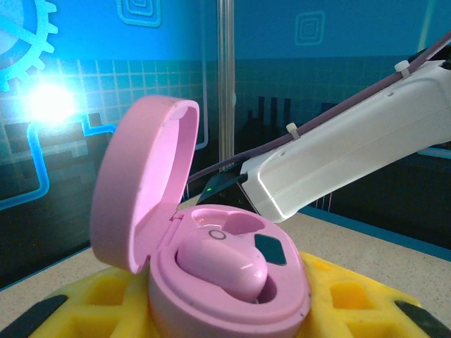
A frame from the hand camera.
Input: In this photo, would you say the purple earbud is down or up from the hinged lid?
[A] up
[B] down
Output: B
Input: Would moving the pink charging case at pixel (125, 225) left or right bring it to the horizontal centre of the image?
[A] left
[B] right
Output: B
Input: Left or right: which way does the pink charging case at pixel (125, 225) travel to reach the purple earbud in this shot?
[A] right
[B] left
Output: A
